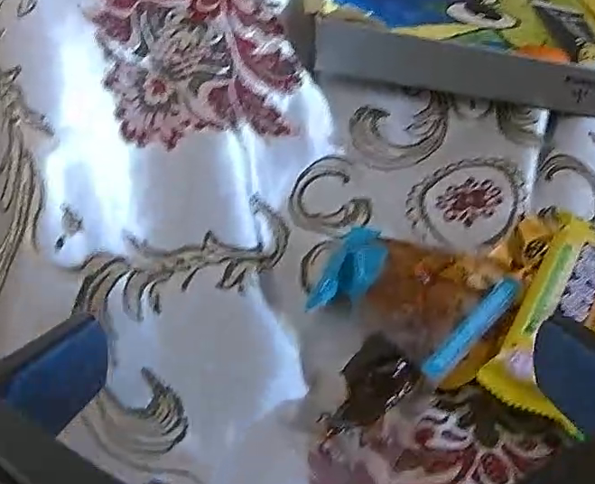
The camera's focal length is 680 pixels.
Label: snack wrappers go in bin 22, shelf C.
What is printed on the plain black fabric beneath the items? The fabric is pale and patterned, not plain black.
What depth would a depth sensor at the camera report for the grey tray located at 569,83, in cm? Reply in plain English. Along the camera's viewing axis, the grey tray located at 569,83 is 37.9 cm out.
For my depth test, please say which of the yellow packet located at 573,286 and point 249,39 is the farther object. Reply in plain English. Ranking the yellow packet located at 573,286 and point 249,39 by depth, the farther comes out as point 249,39.
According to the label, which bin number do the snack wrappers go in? Bin 22.
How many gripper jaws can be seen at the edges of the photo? Two.
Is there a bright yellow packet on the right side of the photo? Yes, a bright yellow packet lies on the right side.
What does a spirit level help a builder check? It helps check whether a surface is level or upright.
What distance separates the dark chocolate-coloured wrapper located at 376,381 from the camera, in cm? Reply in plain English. The distance from the camera to the dark chocolate-coloured wrapper located at 376,381 is 26.6 cm.
